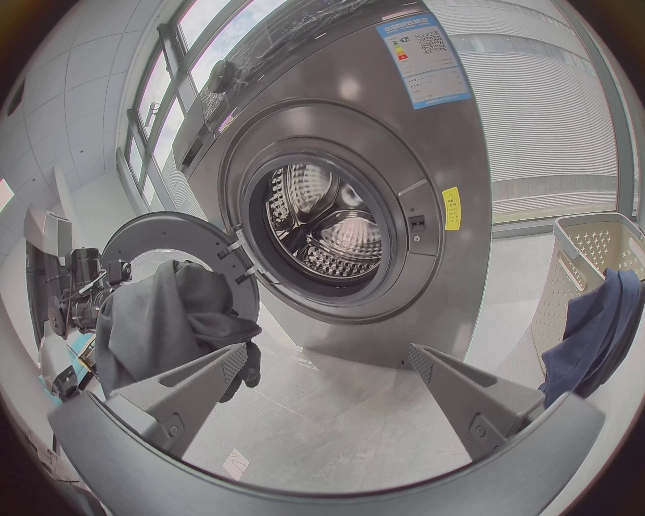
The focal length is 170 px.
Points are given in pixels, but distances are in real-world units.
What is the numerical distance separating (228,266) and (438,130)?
45.8cm

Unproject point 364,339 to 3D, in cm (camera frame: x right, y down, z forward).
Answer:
(10.7, 21.3, 42.1)

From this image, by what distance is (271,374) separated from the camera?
0.60 meters

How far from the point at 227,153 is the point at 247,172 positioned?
56 mm

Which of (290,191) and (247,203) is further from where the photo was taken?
(290,191)

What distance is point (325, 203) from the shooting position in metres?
0.58

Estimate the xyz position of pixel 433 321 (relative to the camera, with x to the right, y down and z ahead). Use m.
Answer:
(0.212, 0.124, 0.290)

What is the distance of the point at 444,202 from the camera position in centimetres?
17.9

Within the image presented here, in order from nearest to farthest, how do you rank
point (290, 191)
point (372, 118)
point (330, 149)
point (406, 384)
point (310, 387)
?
point (372, 118)
point (330, 149)
point (406, 384)
point (310, 387)
point (290, 191)

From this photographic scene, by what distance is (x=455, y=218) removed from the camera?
7.15 inches

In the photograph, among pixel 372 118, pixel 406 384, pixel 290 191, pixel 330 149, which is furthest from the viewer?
pixel 290 191

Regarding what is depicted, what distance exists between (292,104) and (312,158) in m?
0.08

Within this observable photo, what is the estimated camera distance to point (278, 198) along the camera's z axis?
60.2 cm

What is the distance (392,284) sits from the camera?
291mm

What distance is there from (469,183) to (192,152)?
0.50 metres

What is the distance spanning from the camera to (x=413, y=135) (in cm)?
15.5

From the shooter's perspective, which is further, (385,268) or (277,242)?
(277,242)

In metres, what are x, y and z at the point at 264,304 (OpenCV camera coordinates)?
(-0.192, 0.154, 0.550)

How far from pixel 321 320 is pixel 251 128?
0.45 metres

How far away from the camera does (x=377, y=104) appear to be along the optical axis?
149mm

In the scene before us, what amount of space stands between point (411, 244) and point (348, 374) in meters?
0.49

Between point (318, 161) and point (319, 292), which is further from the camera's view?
point (319, 292)

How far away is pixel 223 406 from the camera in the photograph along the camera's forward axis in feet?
1.68
